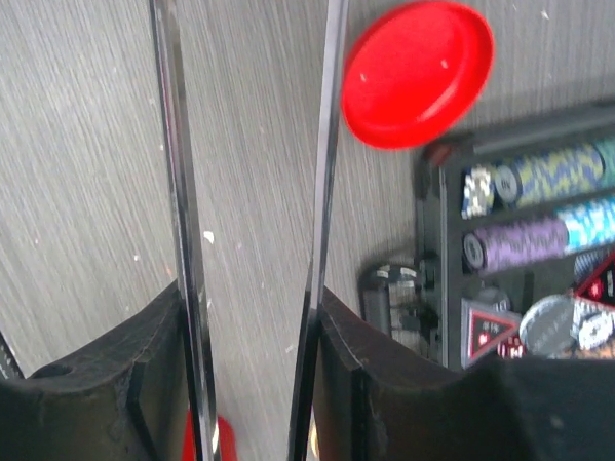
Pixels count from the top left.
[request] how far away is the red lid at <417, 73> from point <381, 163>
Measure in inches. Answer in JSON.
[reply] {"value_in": 3.0}
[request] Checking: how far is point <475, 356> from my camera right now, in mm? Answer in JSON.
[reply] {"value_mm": 429}
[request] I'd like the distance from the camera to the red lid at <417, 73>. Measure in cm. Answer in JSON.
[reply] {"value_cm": 35.2}
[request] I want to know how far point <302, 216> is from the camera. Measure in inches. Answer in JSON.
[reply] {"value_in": 15.1}
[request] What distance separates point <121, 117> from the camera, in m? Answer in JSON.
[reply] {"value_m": 0.314}
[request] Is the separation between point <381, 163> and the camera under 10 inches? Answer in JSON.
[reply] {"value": false}
